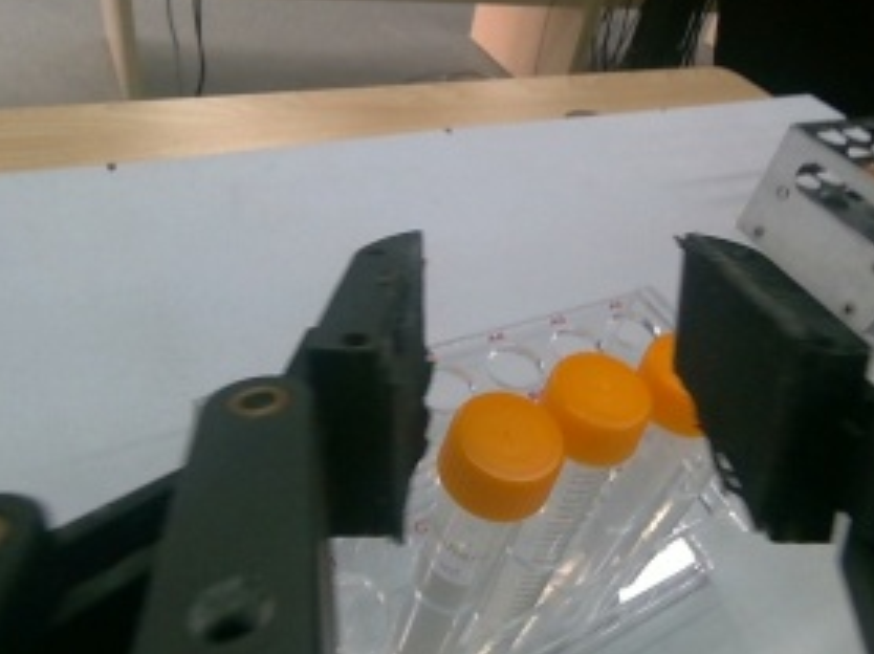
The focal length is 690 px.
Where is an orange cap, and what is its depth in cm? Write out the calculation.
Position in the image: (501, 454)
Opposite edges: (476, 515), (525, 399)
Apparent size = √((525 - 476)² + (515 - 399)²) = 126 px
True size ≈ 2.2 cm
Distance from the camera = focal length · true size / apparent size = 690 · 2.2 / 126 = 12.0 cm
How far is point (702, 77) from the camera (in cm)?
68.8
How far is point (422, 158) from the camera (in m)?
0.414
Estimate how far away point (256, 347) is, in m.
0.278
